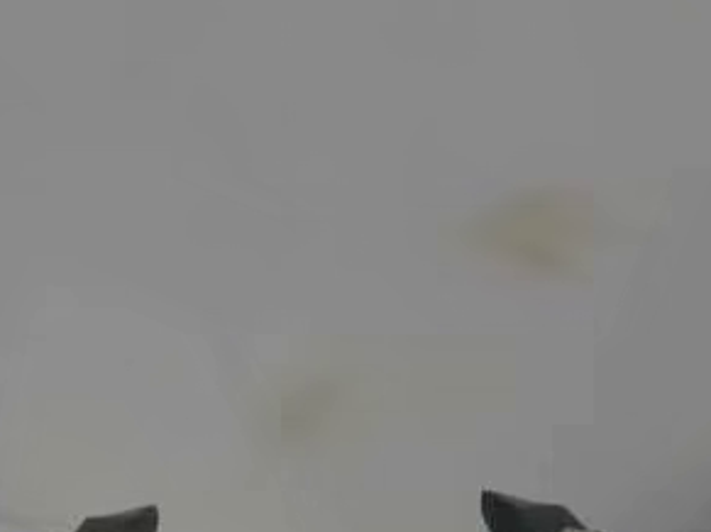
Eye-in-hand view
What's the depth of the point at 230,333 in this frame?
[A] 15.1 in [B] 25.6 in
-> B
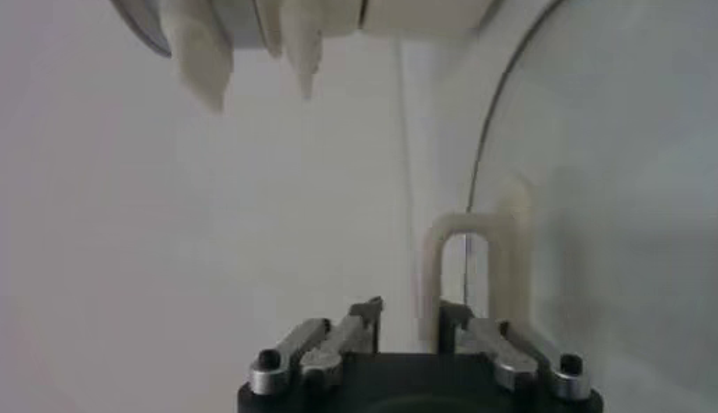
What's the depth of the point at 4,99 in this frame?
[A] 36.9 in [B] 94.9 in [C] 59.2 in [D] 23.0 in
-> D
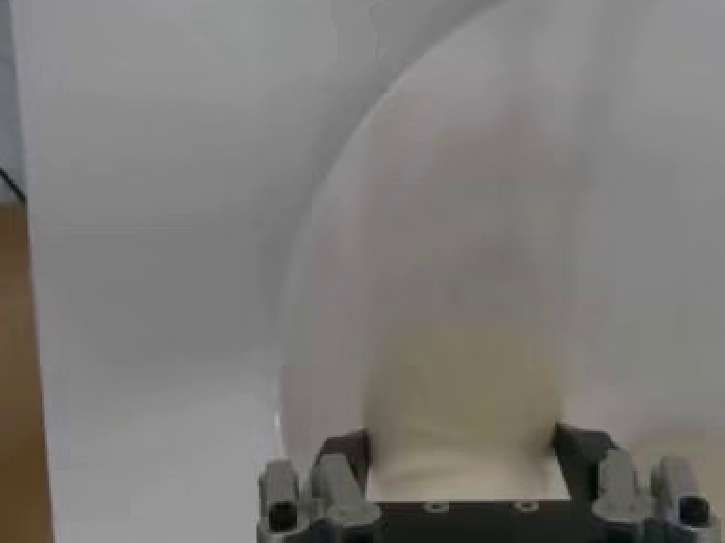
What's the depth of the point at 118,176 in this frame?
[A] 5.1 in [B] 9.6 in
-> B
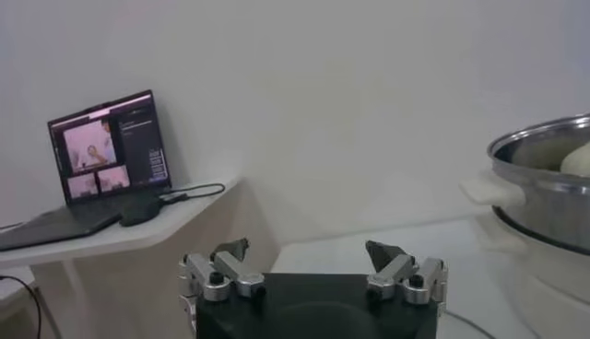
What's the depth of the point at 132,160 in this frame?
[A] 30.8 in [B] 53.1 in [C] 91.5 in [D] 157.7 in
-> A
